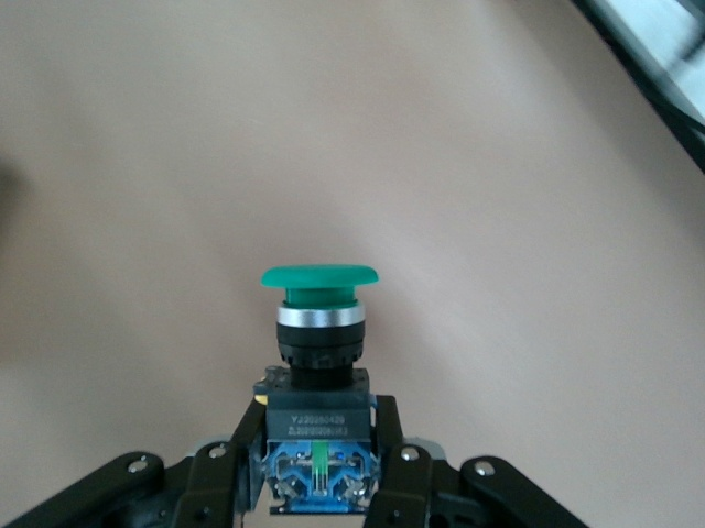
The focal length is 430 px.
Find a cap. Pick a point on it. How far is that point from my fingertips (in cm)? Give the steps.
Where the fingertips would meet: at (327, 420), depth ≈ 16.4 cm
Cap: at (321, 277), depth ≈ 12.5 cm
Forward = object depth − fingertip depth = 12.5 − 16.4 = -3.9 cm
Right of the fingertips ≈ 0.1 cm
Down from the fingertips ≈ -5.6 cm
Straight-line distance = √(forward² + right² + down²) = √((-3.9)² + 0.1² + (-5.6)²) = 6.8 cm
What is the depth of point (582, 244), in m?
0.341
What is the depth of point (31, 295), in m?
0.373
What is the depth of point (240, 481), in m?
0.116
